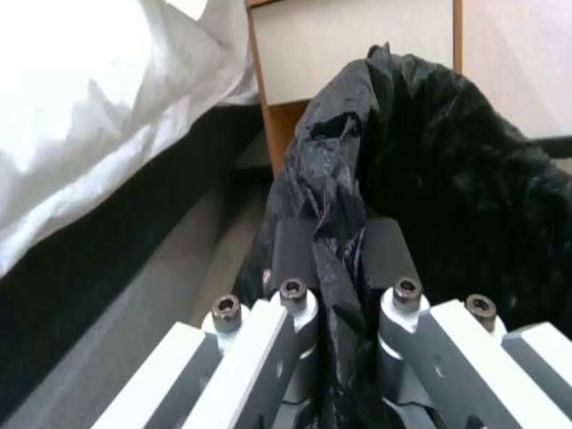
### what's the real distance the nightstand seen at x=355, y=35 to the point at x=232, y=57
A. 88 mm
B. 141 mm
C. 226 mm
C

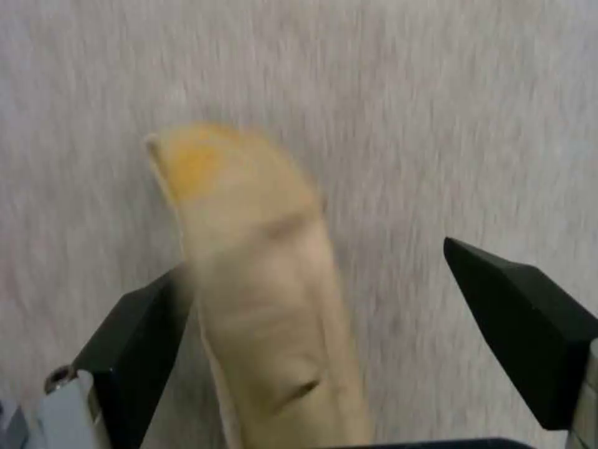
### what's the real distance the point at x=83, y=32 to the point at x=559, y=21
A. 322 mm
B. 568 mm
A

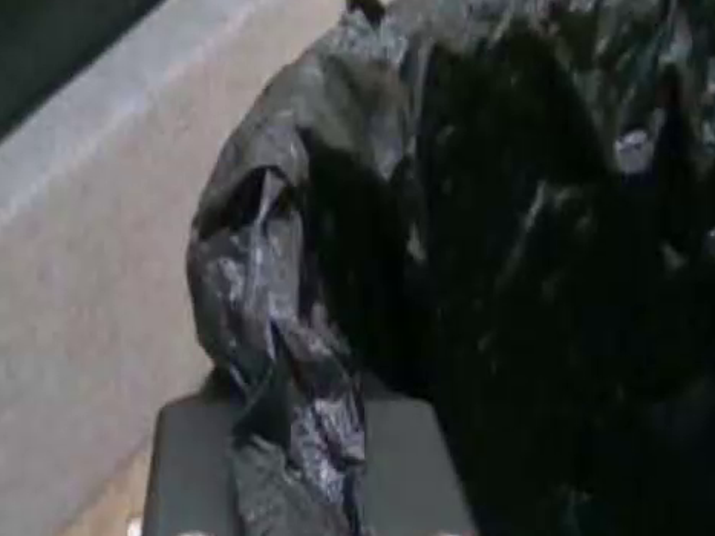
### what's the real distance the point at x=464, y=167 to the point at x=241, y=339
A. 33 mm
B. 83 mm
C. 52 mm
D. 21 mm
B

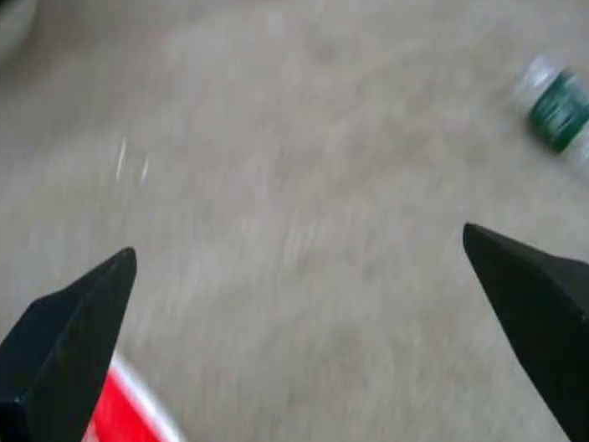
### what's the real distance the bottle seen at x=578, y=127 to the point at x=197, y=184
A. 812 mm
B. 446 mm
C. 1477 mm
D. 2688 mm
B

